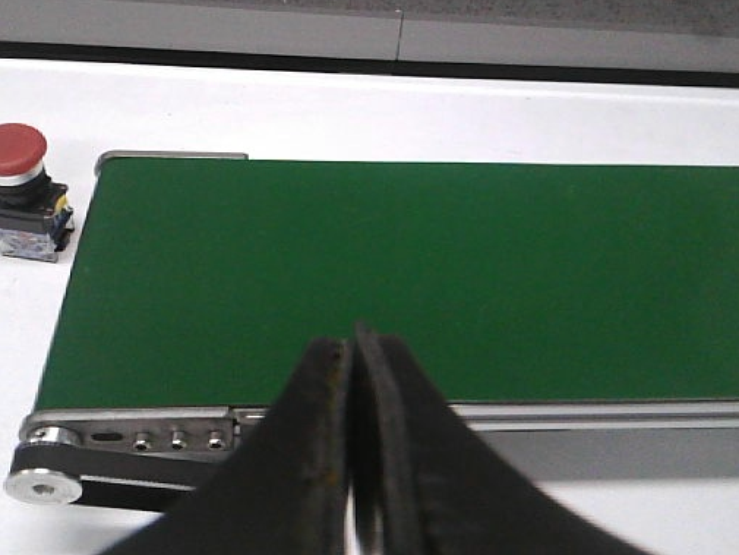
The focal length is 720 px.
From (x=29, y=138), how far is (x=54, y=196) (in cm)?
3.7

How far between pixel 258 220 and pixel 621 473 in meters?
0.219

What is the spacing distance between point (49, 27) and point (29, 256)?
21.6 cm

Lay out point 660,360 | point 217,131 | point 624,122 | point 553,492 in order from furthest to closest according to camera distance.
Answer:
point 624,122
point 217,131
point 553,492
point 660,360

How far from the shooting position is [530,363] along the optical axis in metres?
0.320

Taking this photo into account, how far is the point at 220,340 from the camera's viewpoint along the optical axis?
0.313 meters

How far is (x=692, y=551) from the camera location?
0.345 metres

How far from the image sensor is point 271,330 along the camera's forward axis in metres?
0.319

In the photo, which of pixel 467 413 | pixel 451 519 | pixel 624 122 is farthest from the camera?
pixel 624 122

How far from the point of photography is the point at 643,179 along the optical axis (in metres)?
0.405

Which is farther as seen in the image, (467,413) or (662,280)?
(662,280)

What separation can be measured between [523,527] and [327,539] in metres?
0.018

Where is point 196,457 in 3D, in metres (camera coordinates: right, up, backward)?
(-0.070, -0.072, -0.296)

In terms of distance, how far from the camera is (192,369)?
11.90 inches

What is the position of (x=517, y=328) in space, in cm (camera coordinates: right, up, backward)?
(6.7, -2.3, -33.1)

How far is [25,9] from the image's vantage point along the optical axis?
0.515 m

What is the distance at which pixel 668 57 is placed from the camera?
1.896 feet

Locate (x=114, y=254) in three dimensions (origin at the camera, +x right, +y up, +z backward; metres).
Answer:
(-0.121, 0.011, -0.339)

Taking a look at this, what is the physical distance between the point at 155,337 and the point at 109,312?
0.085ft

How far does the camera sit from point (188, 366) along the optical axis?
30.3 centimetres

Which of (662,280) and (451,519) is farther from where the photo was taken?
(662,280)

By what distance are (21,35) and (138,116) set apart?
0.125 metres

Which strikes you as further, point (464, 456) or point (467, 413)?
point (467, 413)
